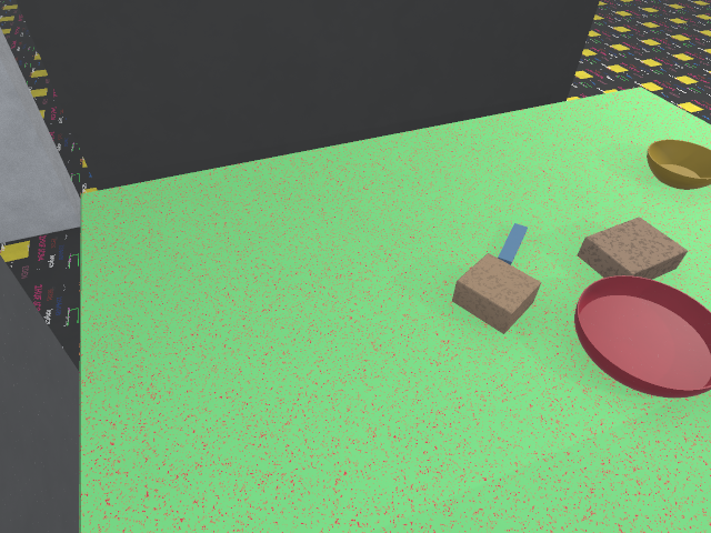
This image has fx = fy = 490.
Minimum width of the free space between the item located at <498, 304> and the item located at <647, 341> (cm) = 3.7
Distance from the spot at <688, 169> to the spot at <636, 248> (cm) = 25.4
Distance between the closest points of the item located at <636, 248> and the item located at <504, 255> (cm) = 6.0
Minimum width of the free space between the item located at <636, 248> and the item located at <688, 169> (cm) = 11.9
